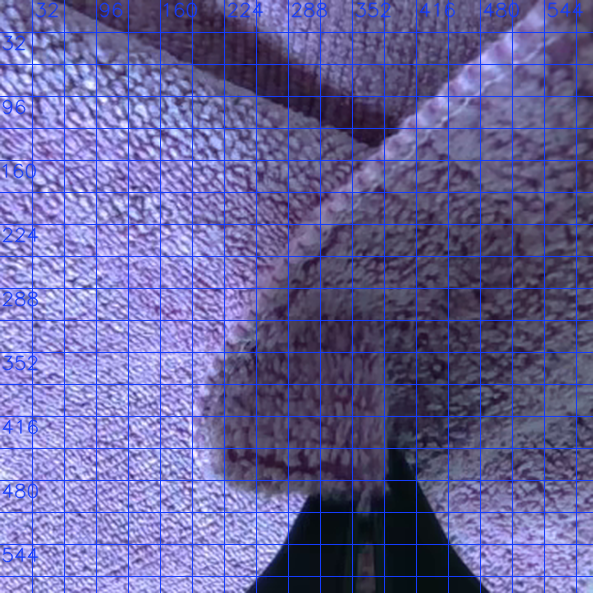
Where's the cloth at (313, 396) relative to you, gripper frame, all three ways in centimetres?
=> 0.7 to the left, then 2.1 up, then 0.1 back
